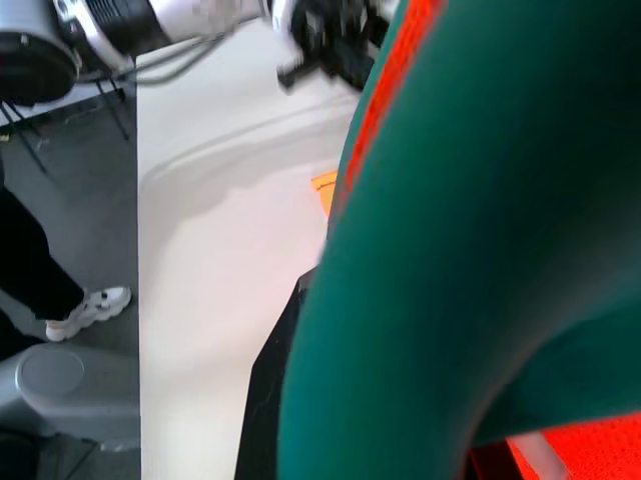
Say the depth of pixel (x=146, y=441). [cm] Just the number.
21.8
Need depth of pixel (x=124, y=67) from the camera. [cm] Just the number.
32.5
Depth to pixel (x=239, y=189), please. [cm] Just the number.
34.9
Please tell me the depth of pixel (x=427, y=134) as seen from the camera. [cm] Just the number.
4.8
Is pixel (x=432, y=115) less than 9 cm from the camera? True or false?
True
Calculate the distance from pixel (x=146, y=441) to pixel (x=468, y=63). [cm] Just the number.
24.5
